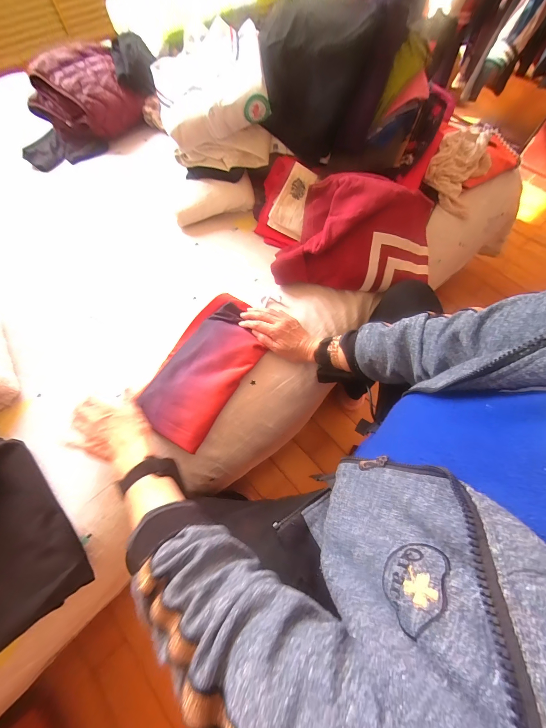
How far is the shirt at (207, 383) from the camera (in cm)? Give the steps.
Edges: (248, 304), (157, 433)
Actual span ≈ 30.0 cm
Span in the image = √((248 - 157)² + (433 - 304)²) = 158 px
Focal length ≈ 280 px
Distance from the camera = focal length × actual span / span in the image = 280 × 30.0 / 158 = 53.2 cm
